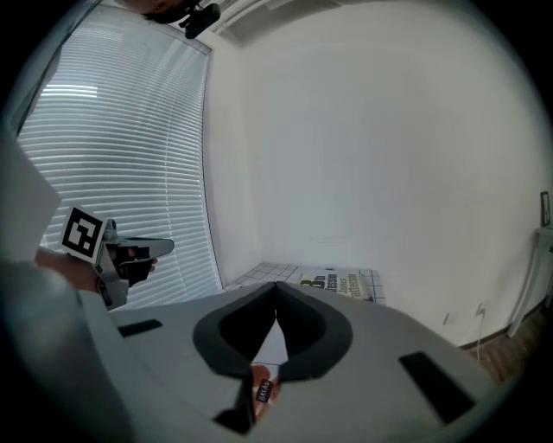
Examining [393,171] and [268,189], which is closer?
[393,171]

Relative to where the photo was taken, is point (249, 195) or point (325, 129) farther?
point (249, 195)

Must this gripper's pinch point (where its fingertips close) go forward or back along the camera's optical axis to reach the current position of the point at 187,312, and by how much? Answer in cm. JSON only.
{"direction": "back", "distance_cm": 5.4}

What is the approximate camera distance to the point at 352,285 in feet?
1.216

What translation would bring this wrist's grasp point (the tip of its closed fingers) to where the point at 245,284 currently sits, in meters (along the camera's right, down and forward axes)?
(-0.134, 0.235, 0.434)

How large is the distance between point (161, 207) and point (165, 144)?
25.4cm

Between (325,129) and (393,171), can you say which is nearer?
(393,171)

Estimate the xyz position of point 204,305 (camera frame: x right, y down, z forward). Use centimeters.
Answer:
(-4.3, 5.0, 6.2)

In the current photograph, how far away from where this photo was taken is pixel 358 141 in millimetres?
455

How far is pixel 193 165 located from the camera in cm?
48.8

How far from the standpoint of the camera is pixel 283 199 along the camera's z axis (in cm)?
67.1

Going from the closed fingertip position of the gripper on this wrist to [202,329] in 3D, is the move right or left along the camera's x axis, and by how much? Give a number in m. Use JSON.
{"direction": "left", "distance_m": 0.027}

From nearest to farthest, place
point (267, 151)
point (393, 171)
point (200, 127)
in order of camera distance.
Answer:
point (393, 171) → point (200, 127) → point (267, 151)

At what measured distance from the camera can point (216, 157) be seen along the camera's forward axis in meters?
0.550

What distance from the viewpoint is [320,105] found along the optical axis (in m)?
0.507

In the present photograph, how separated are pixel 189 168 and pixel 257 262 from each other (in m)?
0.597

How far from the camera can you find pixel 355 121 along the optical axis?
1.453ft

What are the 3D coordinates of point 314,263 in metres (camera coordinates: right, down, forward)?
(0.182, 0.218, 0.619)

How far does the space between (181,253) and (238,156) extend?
22.72 inches

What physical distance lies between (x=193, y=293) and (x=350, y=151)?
2.880 ft

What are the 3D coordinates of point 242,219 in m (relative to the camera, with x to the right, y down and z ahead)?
(-0.186, -0.002, 0.678)

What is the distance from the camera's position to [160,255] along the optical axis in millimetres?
180

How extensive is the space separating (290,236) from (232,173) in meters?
0.449

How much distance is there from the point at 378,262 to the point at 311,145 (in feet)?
1.994

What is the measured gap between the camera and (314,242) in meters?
0.611

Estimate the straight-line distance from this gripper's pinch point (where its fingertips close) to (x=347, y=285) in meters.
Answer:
0.396

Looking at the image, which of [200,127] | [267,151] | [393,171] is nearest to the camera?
[393,171]
